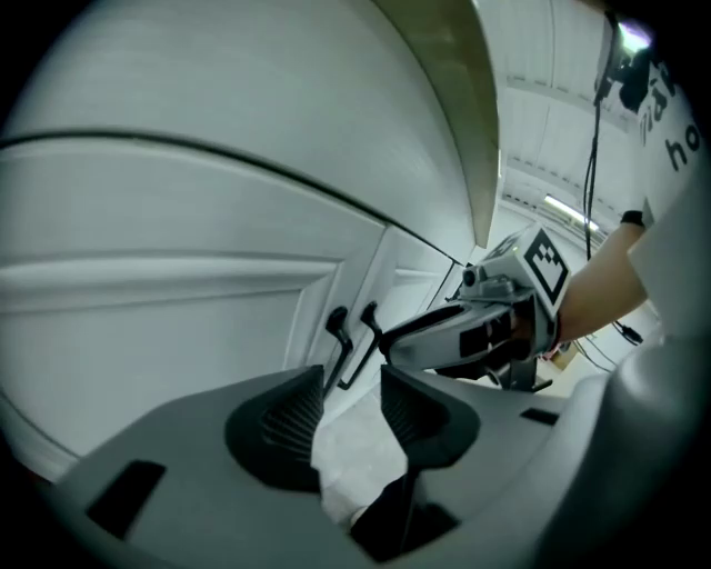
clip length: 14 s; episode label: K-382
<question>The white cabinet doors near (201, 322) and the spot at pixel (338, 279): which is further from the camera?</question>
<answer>I'd go with the spot at pixel (338, 279).</answer>
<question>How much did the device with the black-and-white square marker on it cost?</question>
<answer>I can't tell its price from the photo.</answer>
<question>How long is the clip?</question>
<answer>The clip is 14 seconds long.</answer>
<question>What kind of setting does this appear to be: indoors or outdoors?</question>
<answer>Indoors</answer>
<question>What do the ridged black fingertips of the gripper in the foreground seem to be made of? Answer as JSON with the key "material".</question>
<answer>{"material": "rubber or soft plastic"}</answer>
